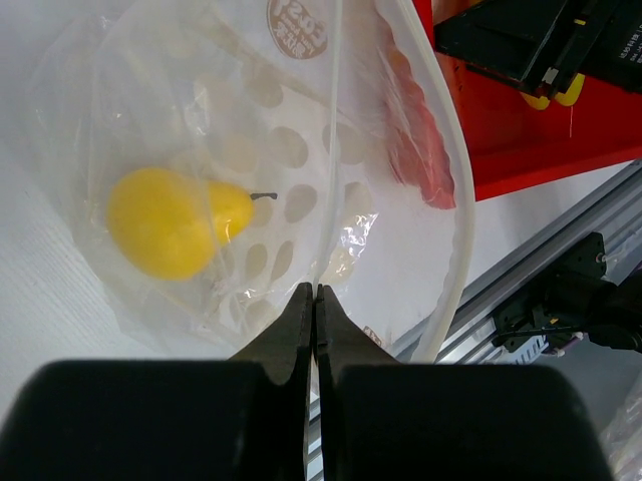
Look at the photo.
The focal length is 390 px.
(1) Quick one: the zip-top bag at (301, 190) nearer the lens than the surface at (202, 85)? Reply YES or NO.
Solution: NO.
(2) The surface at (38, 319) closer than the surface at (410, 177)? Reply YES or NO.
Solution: YES.
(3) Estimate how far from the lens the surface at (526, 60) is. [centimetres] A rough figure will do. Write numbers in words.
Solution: Twenty-five centimetres.
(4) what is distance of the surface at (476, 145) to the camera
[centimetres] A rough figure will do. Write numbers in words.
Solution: Forty-one centimetres.
